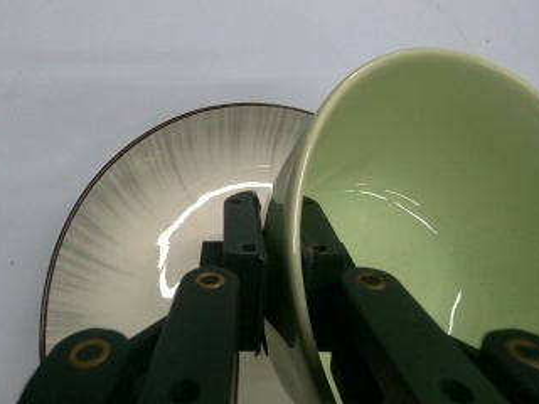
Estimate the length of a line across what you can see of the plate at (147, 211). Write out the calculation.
Physical span ≈ 12.7 cm
Edges: (41, 342), (260, 104)
Span in pixels = √((260 − 41)² + (342 − 104)²) = 323 px
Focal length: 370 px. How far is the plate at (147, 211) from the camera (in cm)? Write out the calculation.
Depth = focal length × physical span / span in pixels = 370 × 12.7 / 323 = 14.5 cm
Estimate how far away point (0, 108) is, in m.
0.166
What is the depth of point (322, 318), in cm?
7.7
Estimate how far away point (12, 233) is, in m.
0.147
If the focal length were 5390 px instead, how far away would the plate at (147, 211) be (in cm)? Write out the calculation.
Depth = focal length × physical span / span in pixels = 5390 × 12.7 / 323 = 211.9 cm
